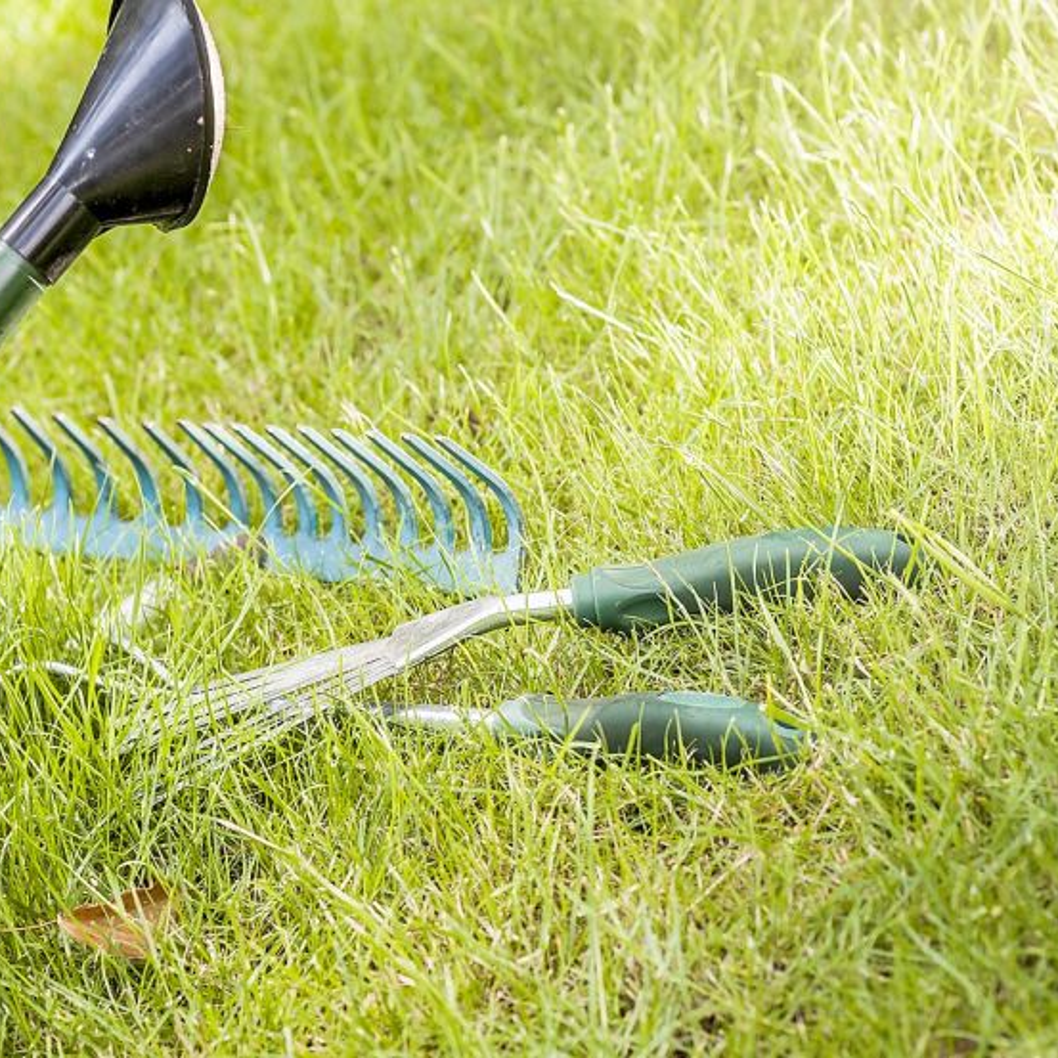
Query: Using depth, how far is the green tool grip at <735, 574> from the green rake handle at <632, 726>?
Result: About 8.3 cm.
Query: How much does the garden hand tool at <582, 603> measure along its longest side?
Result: About 30.3 cm.
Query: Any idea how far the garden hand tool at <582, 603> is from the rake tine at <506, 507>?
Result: About 9.9 cm.
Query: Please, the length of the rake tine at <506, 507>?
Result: About 6.7 cm.
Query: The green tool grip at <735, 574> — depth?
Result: About 95.7 cm.
